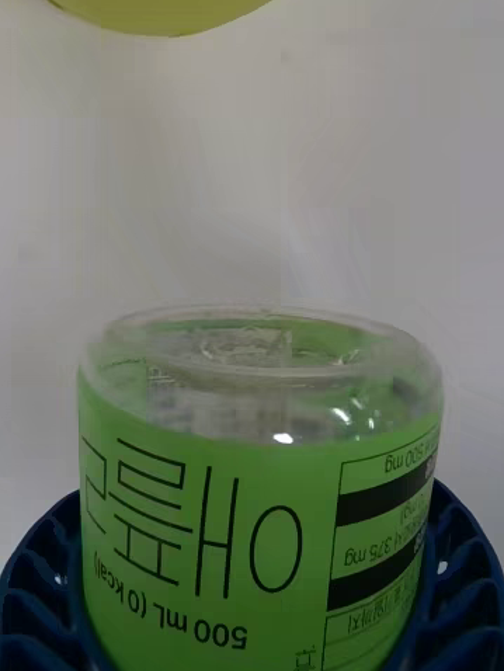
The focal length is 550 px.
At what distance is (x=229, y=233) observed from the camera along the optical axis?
0.213 meters

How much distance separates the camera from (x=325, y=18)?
201mm

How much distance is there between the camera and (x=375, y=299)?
20.0cm

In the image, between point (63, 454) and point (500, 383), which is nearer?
point (500, 383)

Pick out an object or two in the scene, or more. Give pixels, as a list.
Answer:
- bottle [253, 496]

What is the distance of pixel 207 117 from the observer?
211 mm

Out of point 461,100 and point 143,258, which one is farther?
point 143,258

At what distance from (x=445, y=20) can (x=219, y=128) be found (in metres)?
0.092

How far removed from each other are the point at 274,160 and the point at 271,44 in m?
0.045

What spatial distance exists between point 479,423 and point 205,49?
174 mm

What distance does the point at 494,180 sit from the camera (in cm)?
19.1

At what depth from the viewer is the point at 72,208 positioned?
0.224m

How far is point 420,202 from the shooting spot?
0.197 meters

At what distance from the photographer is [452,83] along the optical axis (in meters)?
0.193

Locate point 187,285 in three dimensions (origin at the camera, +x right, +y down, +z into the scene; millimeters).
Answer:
(-25, -20, 218)

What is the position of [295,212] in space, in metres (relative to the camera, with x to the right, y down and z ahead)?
(0.016, -0.047, 0.207)

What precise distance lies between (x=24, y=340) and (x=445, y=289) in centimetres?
16.9
